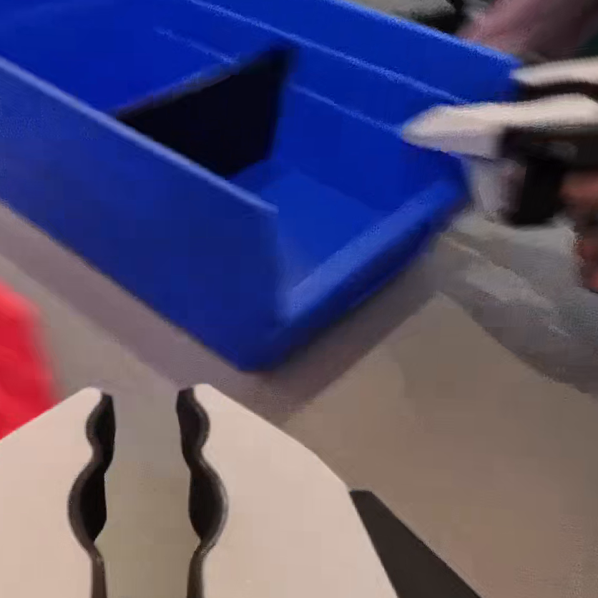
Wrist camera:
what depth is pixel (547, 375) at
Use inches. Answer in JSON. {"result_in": 13.8}
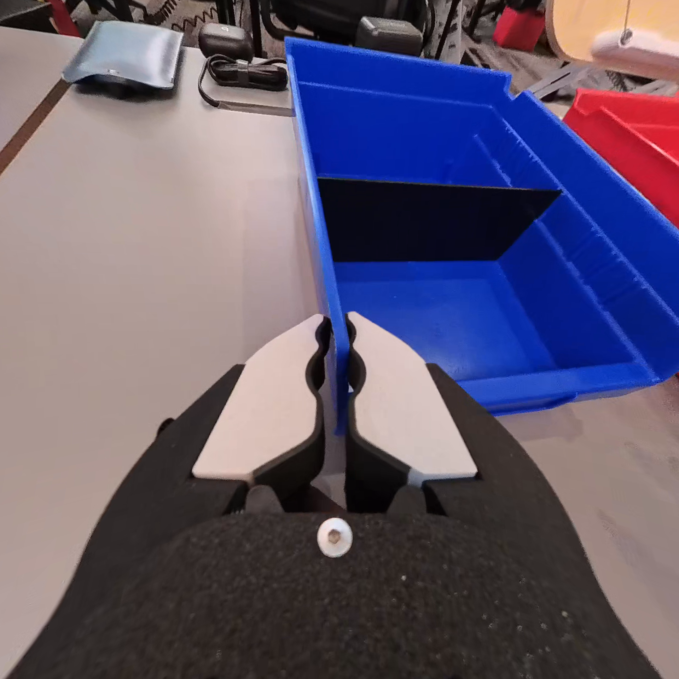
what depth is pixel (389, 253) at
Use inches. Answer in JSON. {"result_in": 9.8}
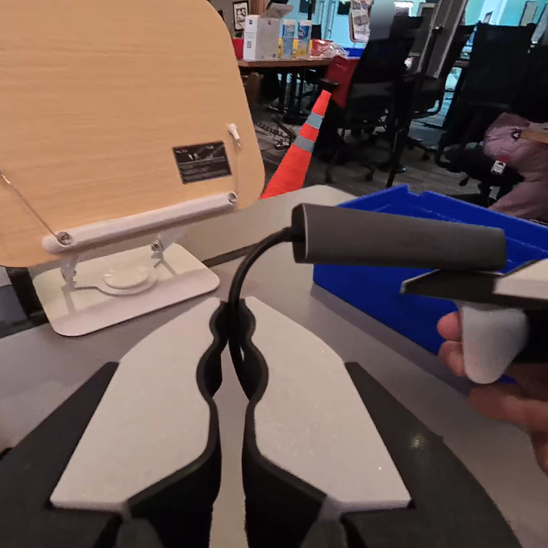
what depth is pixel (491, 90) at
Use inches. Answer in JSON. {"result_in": 83.6}
